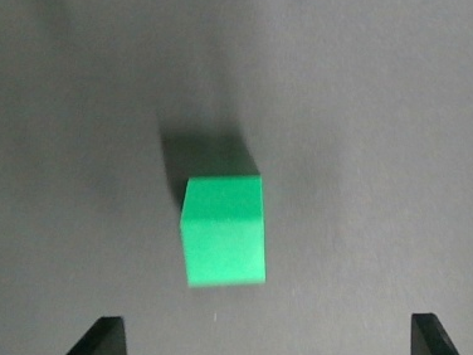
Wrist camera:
Q: Is the green cube's width under 70 millimeters?
[1] Yes
[2] No
A: 1
Q: How much distance separates the camera from the green cube?
[1] 343 millimeters
[2] 556 millimeters
[3] 131 millimeters
[4] 212 millimeters
A: 4
Q: What's the real length of the green cube, longest dimension?
[1] 256 millimeters
[2] 85 millimeters
[3] 49 millimeters
[4] 148 millimeters
A: 3
